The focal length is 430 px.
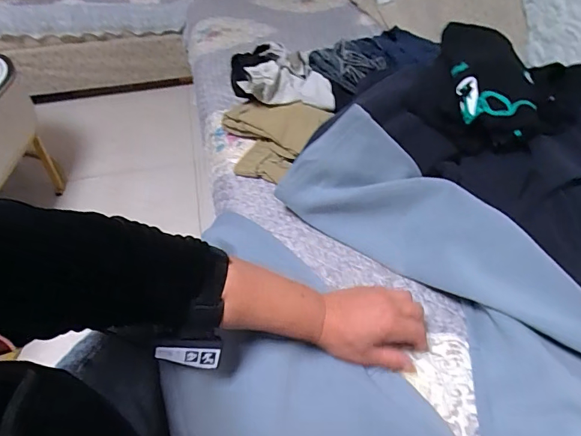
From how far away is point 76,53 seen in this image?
1583mm

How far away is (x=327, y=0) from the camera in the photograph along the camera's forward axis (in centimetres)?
154.5

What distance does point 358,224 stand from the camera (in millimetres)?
613

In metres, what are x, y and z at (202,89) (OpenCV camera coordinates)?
(-0.209, -0.305, 1.018)

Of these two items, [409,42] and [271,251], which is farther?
[409,42]

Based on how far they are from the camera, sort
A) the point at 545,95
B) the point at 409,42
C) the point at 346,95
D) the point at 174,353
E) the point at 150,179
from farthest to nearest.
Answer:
the point at 150,179
the point at 409,42
the point at 346,95
the point at 545,95
the point at 174,353

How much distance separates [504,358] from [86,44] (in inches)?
66.02

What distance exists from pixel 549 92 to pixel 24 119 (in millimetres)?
1340

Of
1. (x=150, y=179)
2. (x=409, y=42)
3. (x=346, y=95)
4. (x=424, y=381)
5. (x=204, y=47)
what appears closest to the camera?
(x=424, y=381)

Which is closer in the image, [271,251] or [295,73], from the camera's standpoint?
[271,251]

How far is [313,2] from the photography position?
149.1 cm

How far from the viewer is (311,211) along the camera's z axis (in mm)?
626

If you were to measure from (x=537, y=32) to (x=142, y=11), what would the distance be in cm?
131.0

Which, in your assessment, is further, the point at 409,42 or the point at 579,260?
the point at 409,42

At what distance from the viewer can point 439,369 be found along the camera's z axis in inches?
18.70

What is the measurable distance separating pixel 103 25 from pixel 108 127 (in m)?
0.378

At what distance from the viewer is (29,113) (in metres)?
1.303

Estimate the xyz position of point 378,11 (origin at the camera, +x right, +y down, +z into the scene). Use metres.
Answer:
(0.256, -0.601, 1.239)

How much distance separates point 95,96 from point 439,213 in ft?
5.049

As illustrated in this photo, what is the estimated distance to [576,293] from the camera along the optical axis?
453 millimetres

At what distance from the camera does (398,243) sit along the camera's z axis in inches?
23.08

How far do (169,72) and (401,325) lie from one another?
1587 mm

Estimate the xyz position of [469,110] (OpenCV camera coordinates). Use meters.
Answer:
(0.246, -0.148, 0.587)
